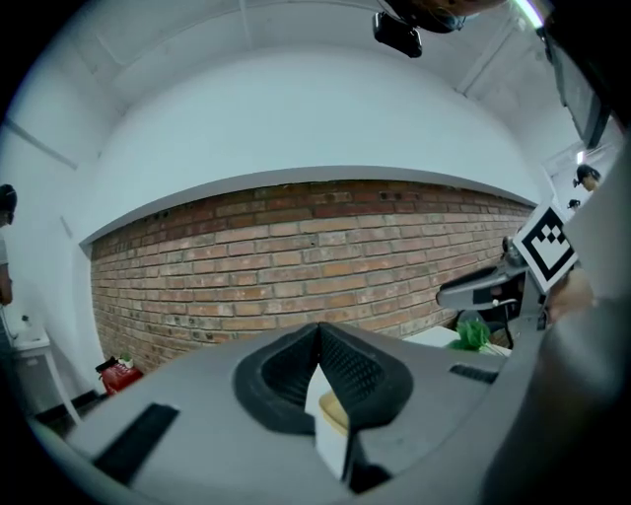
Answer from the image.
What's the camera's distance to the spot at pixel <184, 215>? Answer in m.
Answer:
0.549
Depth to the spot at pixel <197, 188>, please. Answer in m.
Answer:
0.441
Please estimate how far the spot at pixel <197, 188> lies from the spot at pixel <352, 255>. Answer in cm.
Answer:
63.7
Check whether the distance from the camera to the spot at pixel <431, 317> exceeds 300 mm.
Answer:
Yes
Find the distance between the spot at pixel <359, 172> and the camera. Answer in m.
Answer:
0.496
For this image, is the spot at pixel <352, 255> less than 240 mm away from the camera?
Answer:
No
